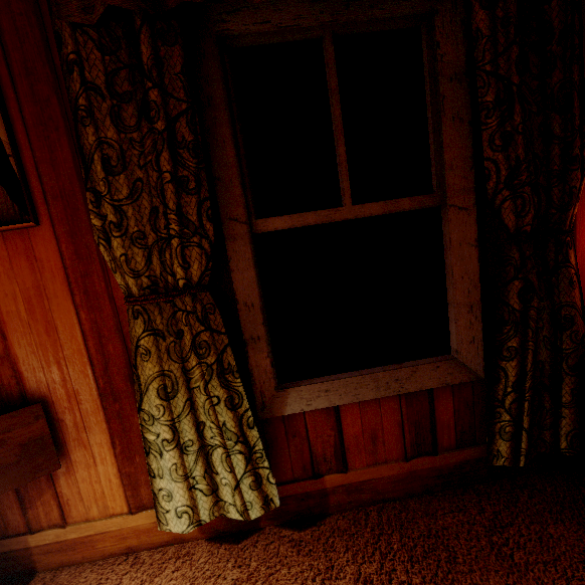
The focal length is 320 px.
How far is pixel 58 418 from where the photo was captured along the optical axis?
1458mm

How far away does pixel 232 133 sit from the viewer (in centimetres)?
125

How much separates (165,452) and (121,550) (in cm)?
73

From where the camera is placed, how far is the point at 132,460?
4.97 ft

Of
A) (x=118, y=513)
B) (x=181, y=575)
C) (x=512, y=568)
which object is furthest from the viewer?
(x=118, y=513)

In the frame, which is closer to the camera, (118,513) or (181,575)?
(181,575)

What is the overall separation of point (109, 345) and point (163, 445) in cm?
48

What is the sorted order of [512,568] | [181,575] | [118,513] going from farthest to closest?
[118,513]
[181,575]
[512,568]

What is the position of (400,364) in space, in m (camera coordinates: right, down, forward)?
(0.52, 0.34, 1.53)

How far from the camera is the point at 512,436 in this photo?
1414 millimetres

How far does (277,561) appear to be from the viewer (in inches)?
57.0

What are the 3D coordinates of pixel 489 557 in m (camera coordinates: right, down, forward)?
(0.80, 1.07, 1.31)

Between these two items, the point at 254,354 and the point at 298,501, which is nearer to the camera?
the point at 254,354

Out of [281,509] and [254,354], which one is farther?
[281,509]

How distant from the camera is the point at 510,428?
4.62 ft

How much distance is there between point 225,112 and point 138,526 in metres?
1.90

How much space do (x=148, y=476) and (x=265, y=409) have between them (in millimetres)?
643

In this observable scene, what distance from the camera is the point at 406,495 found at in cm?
163

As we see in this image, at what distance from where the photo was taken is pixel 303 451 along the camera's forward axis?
5.11ft

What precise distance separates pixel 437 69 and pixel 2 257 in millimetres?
1901

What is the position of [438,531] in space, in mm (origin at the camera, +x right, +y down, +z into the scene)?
(655, 1064, 1450)

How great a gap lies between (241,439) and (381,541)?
790 millimetres

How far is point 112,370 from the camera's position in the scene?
1.43 metres
